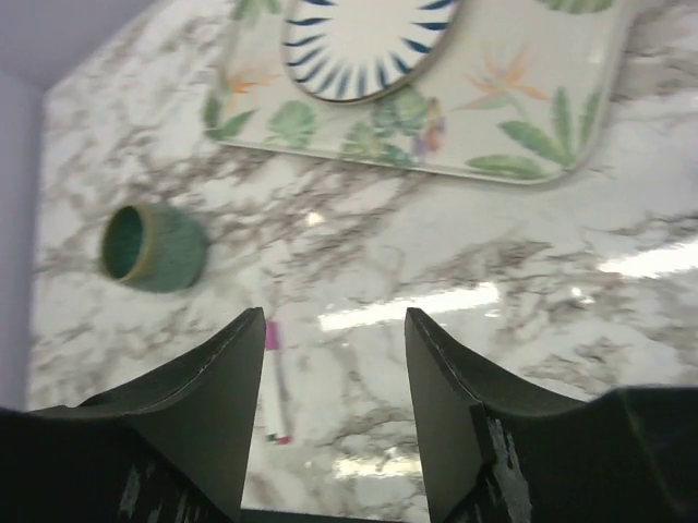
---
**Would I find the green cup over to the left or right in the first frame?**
Left

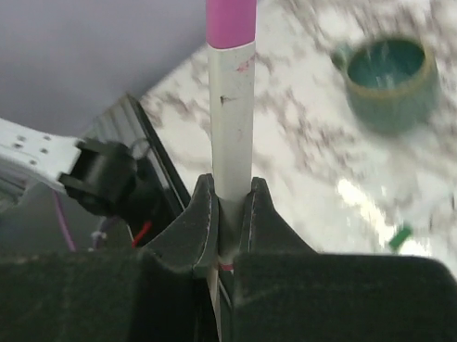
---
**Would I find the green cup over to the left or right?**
Right

